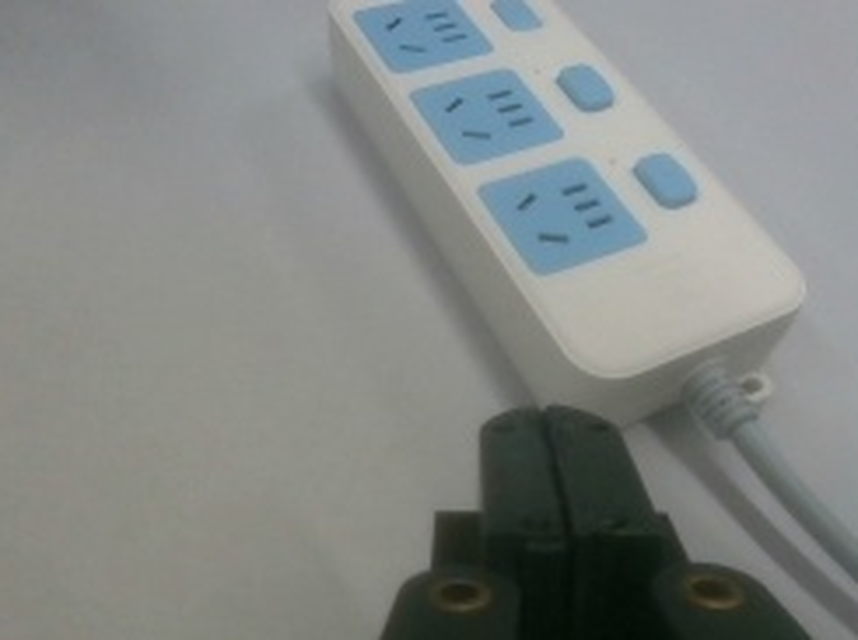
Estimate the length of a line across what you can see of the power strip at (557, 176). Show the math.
True size ~ 7.5 cm
Opposite edges: (444, 252), (653, 112)
Size in pixels = sqrt((653 - 444)**2 + (252 - 112)**2) = 252 px
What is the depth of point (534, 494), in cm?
9.0
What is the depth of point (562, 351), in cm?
17.7
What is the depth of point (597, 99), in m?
0.219
